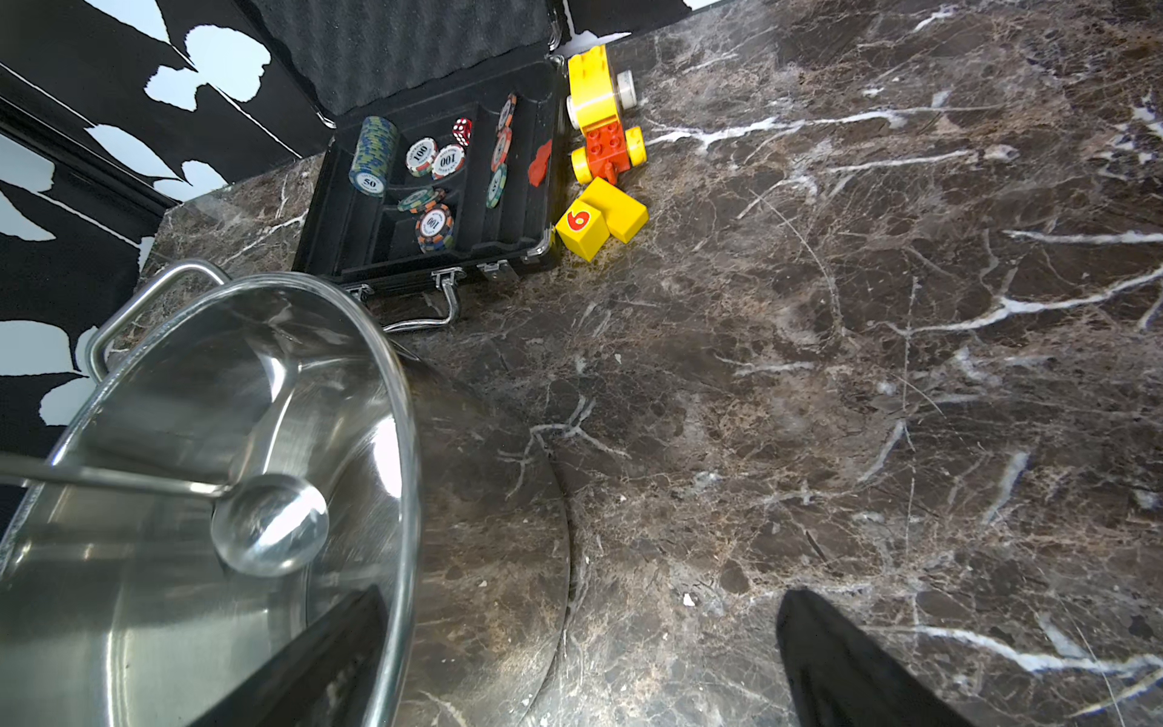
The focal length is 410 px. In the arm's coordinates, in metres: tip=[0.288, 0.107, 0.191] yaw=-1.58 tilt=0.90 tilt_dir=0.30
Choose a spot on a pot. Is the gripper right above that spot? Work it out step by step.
Pot: pixel (268, 382)
Going straight down, the gripper lands at: (681, 570)
Offset right in the image: about -0.240 m
Offset up in the image: about 0.103 m
Image right, in the arm's axes = (cos(yaw), sin(yaw)) = (cos(-1.58), sin(-1.58)) = (-0.009, -1.000)
Image up, in the arm's axes = (-sin(yaw), cos(yaw)) = (1.000, -0.009)
Move = offset right * image right + offset up * image up = -0.240 * (-0.009, -1.000) + 0.103 * (1.000, -0.009) = (0.105, 0.239) m
New position = tip + move = (0.288, 0.107) + (0.105, 0.239) = (0.393, 0.346) m
Distance to move = sqrt(0.105^2 + 0.239^2) = 0.261 m
Lined up (within 0.02 m)? 0.261 >= 0.02, so no
